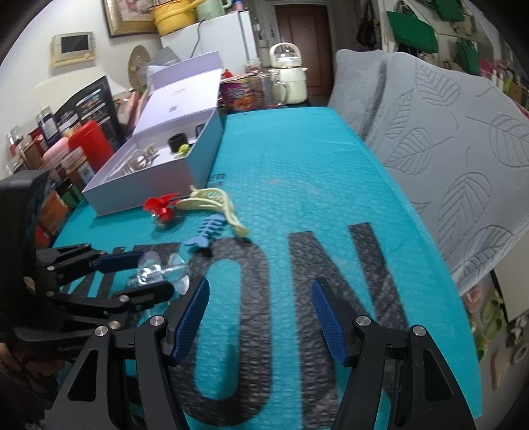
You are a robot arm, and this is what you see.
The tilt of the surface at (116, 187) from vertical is 3°.
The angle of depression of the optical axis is 45°.
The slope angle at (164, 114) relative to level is 22°.
